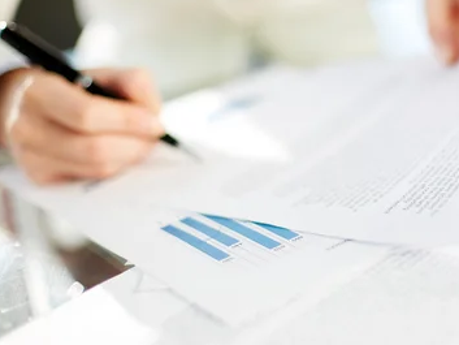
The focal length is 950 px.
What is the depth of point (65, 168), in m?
0.551
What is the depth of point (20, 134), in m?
0.552
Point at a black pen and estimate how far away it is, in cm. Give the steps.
Pixel: (60, 65)
Endpoints: (0, 24), (193, 154)
Size in pixels = sqrt((193 - 0)**2 + (154 - 24)**2) = 233 px
Physical size ~ 13.3 cm
Depth = focal length * physical size / size in pixels = 950 * 13.3 / 233 = 54.2 cm
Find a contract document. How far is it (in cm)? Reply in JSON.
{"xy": [432, 134], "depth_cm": 50.9}
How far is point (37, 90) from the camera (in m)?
0.546
